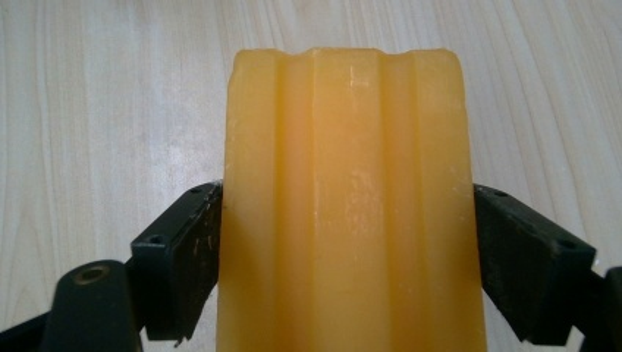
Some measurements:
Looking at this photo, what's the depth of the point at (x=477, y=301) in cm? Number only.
7.6

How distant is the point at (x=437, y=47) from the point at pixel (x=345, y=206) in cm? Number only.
15.3

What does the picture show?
A yellow-orange, ridged block sits between two black gripper fingers above a light wood-grain surface.

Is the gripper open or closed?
Open, with its fingers apart around an object.

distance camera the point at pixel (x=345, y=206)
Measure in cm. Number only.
7.9

